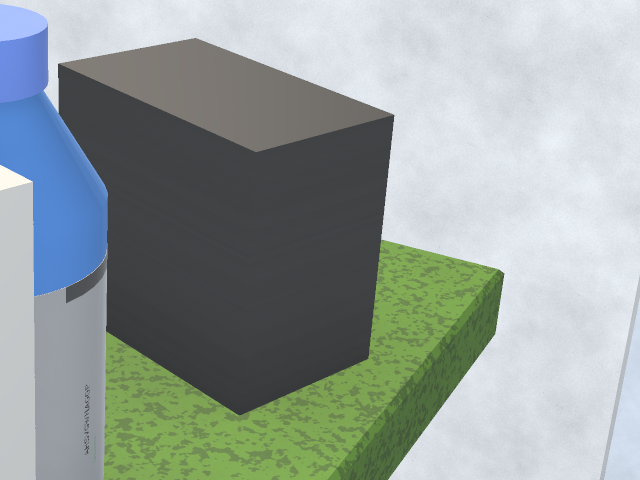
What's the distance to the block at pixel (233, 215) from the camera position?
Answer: approx. 37.0 cm
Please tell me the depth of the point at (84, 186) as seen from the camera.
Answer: approx. 29.2 cm
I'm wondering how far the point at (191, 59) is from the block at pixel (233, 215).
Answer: approx. 7.7 cm
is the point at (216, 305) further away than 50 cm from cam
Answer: nope
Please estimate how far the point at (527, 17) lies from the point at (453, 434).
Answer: approx. 27.8 cm
